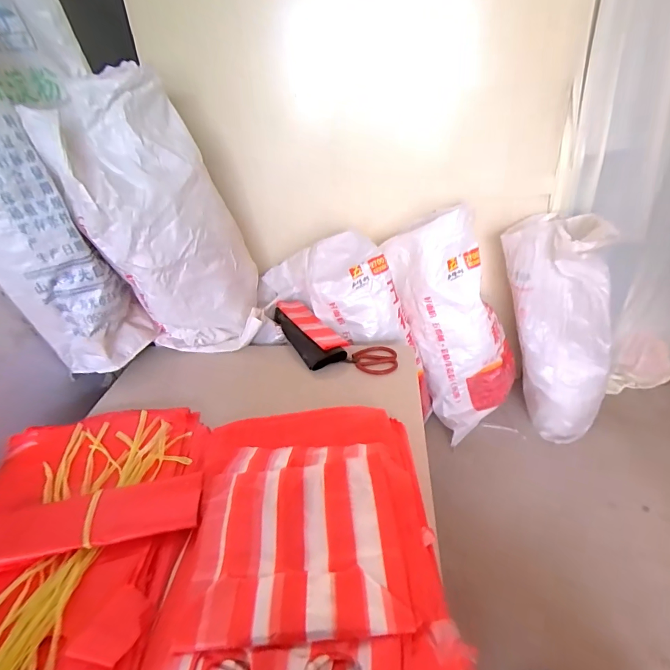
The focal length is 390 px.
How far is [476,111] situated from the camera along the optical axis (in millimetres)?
1219

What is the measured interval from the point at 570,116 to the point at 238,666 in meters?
1.449

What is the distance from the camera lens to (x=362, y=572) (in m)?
0.552

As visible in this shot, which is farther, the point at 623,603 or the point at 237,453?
the point at 623,603

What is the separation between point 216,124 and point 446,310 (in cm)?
91.5

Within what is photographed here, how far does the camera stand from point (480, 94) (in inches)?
47.04

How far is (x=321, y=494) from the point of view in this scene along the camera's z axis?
645mm

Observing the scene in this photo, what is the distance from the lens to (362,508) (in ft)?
2.039

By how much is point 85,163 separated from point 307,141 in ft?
2.242

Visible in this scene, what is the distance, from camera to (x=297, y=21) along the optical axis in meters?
1.142

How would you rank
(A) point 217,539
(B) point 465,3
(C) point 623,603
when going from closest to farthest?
1. (A) point 217,539
2. (C) point 623,603
3. (B) point 465,3

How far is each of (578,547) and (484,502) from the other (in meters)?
0.261

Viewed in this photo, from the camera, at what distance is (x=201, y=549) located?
61.4cm

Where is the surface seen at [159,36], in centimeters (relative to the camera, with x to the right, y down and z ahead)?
(-48.7, -82.9, 108.5)

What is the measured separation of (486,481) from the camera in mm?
1257

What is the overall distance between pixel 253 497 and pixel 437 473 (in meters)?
0.797

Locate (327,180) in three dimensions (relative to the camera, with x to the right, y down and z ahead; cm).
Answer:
(-2.4, -52.4, 133.0)

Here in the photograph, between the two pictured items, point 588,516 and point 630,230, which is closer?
point 588,516

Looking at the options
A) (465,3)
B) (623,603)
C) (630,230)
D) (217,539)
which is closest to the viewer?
(217,539)

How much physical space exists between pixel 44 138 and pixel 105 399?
0.618 meters

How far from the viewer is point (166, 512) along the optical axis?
0.710m

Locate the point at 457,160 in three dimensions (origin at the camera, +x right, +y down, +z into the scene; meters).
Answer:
(0.403, -0.576, 1.288)

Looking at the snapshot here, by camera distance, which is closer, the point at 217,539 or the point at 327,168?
the point at 217,539
